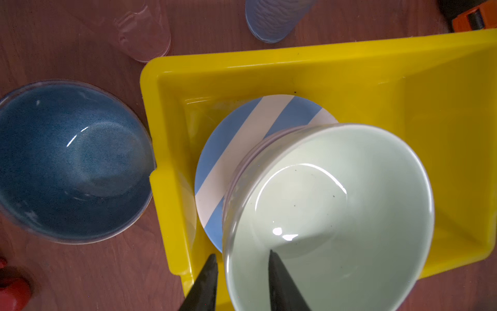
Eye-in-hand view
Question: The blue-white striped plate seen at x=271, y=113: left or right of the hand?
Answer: right

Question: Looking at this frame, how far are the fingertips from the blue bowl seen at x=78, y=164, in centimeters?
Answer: 24.0 cm

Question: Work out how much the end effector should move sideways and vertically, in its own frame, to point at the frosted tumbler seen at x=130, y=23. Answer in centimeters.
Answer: 8.9 cm to the left, then 11.7 cm up

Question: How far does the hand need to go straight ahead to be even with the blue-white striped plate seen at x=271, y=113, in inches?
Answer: 5.4 in

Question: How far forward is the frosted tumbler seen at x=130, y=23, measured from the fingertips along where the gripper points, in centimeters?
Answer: 11.0 cm

